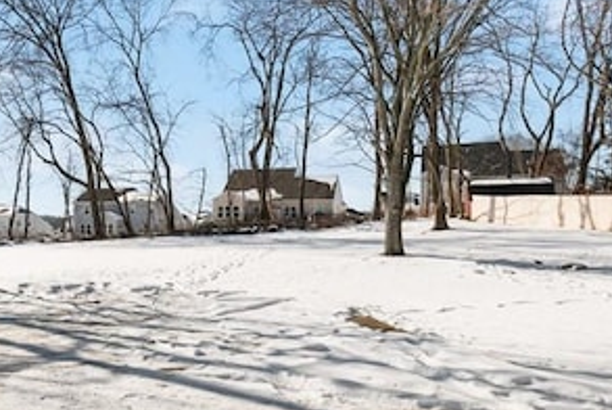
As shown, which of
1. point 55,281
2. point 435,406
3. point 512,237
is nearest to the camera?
point 435,406

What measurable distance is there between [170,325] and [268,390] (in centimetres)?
331

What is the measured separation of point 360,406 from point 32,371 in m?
3.21

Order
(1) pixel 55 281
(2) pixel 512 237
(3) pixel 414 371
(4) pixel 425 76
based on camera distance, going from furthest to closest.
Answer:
(2) pixel 512 237
(4) pixel 425 76
(1) pixel 55 281
(3) pixel 414 371

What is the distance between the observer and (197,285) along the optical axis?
11.9 meters

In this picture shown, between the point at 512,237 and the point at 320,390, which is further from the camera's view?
the point at 512,237

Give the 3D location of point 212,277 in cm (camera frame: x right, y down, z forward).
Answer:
(-209, 158, 1293)

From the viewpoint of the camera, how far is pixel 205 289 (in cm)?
1128

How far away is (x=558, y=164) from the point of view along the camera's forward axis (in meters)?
55.3

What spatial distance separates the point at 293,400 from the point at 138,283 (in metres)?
8.10

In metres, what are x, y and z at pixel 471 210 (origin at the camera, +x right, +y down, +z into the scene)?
(9.44, 0.41, 38.70)

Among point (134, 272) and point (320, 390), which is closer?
point (320, 390)

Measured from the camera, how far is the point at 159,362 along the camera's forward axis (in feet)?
19.3

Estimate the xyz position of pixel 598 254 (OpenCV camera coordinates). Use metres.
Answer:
(7.11, 1.29, 16.81)

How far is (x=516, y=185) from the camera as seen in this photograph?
128ft

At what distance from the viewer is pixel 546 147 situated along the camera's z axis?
44755 mm

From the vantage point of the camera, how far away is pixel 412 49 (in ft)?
51.8

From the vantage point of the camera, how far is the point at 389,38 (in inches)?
640

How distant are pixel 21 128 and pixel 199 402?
3374 cm

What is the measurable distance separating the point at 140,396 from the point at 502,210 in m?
32.9

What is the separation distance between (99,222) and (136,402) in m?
25.7

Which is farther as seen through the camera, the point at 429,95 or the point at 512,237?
the point at 429,95

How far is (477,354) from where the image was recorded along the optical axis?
6568 millimetres
